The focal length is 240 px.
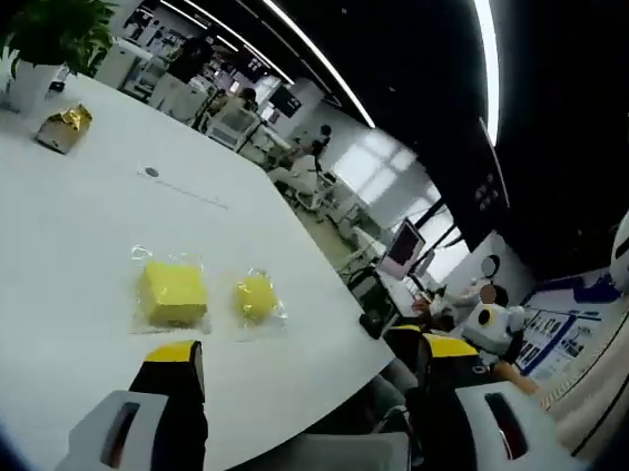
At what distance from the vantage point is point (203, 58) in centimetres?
188.9

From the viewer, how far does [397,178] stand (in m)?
5.16

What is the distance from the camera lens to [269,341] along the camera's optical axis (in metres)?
0.39

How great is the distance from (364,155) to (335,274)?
5.32 m

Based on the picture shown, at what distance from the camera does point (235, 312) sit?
1.249 ft

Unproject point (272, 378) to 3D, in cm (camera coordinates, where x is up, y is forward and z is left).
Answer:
(-22.6, 32.1, 6.6)

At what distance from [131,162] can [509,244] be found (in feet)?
17.87

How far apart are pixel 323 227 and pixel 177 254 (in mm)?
4516

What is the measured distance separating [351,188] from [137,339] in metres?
5.60

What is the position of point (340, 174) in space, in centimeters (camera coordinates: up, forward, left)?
(153.4, 576.5, -64.4)

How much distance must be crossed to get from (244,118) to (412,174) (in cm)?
399.9

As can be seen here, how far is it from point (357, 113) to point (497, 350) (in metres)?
6.39

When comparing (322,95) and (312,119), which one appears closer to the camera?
(322,95)

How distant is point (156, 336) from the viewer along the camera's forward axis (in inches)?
9.09

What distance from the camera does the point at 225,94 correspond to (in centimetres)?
261.2

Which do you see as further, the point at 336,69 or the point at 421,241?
the point at 336,69

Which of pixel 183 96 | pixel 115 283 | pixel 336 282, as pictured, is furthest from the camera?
pixel 183 96

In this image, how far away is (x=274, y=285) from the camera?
541mm

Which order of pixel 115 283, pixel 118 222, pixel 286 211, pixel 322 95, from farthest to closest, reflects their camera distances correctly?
pixel 322 95 > pixel 286 211 > pixel 118 222 > pixel 115 283

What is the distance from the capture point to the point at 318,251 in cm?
97.6

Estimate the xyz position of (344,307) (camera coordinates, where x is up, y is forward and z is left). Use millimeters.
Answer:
(-231, 727, -96)

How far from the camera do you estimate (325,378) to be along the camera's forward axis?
15.90 inches

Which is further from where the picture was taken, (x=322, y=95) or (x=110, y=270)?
(x=322, y=95)
